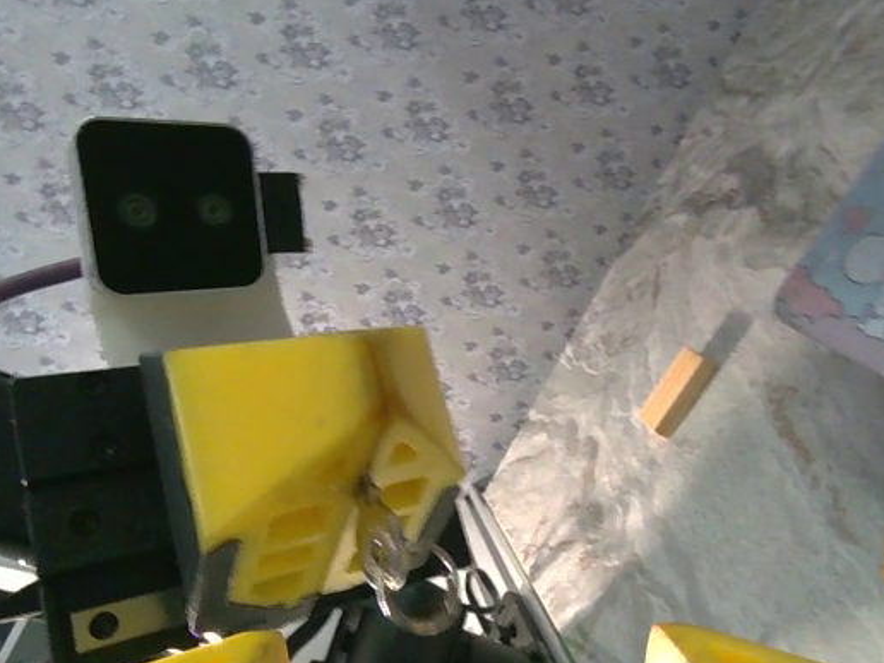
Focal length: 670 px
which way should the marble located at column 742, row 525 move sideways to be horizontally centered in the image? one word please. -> left
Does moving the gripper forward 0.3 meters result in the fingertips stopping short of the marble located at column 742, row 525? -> No
